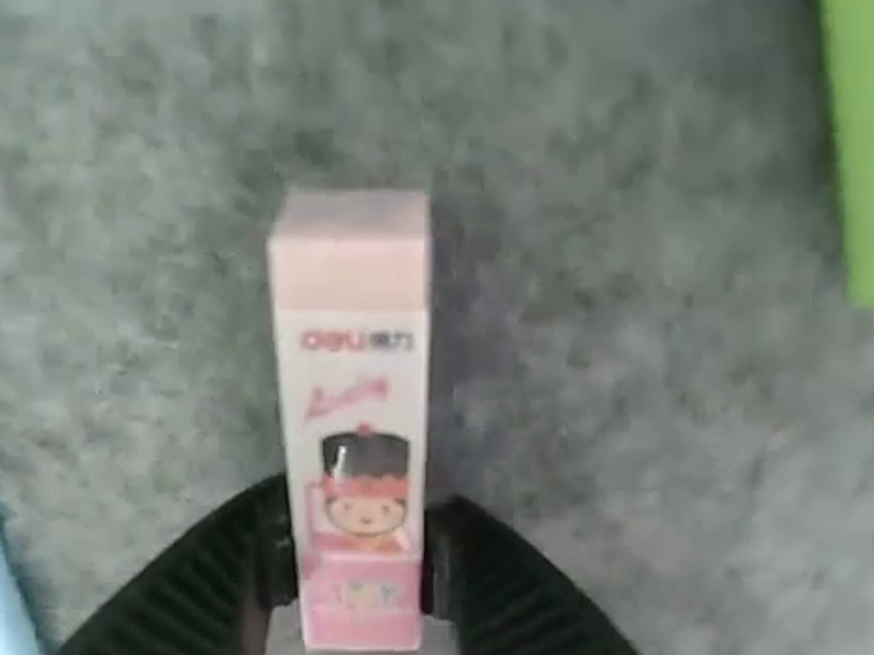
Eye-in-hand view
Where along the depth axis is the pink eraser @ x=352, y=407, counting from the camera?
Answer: 9.4 centimetres
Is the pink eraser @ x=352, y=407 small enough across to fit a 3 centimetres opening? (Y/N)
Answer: Y
